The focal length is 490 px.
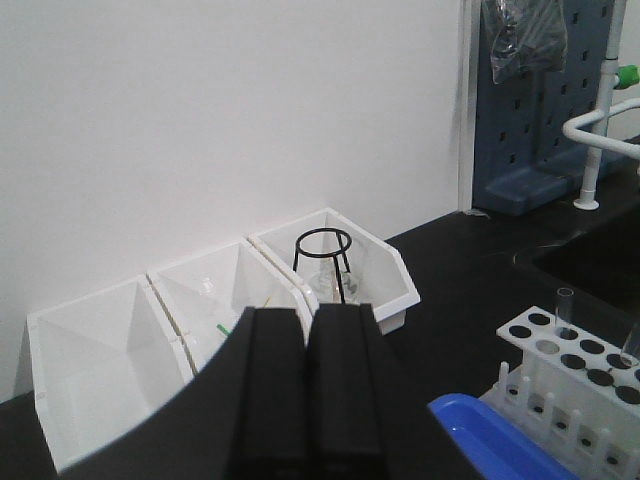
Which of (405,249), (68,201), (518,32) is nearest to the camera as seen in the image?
(68,201)

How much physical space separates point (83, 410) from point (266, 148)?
431 millimetres

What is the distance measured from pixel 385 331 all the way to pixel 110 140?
17.96 inches

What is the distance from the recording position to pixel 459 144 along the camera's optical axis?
965mm

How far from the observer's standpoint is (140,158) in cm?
66.9

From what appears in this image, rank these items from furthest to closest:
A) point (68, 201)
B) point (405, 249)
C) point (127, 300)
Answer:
point (405, 249), point (127, 300), point (68, 201)

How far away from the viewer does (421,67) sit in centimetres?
85.7

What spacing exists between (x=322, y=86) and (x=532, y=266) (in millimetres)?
473

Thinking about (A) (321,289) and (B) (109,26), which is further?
(A) (321,289)

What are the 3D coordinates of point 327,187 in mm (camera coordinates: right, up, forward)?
(31, 54, 843)

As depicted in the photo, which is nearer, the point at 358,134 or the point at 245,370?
the point at 245,370

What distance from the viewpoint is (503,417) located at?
528mm

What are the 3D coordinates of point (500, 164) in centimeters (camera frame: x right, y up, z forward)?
(38.3, 11.0, 100.1)

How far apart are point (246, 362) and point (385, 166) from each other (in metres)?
0.819

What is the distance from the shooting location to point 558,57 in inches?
34.68

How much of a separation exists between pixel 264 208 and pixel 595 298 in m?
0.537

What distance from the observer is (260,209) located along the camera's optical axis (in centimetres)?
79.1

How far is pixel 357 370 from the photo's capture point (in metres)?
0.091

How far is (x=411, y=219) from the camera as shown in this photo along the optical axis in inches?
38.21

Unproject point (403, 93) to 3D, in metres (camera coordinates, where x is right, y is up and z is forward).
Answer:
(0.162, 0.217, 0.856)

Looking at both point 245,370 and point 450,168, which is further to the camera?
point 450,168

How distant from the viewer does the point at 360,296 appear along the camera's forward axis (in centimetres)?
78.9

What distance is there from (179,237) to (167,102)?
19.7 cm
